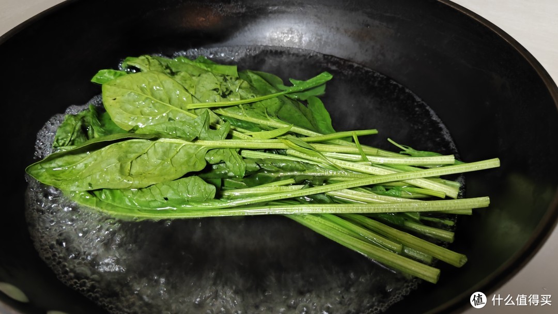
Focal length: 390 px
[request] Is the spinach leaf seen at (120,165) or the spot at (315,109) the nearer one?
[reply] The spinach leaf seen at (120,165).
[request] Which sits closer to the camera, the bundle of spinach or the spot at (430,92), in this frame?
[reply] The bundle of spinach.
[request] How far into the scene is the spot at (260,226), counting from the camera?
[reply] 237 millimeters.
[request] From this vantage point, how far off is the spot at (539,159)?
[reply] 214 millimeters.
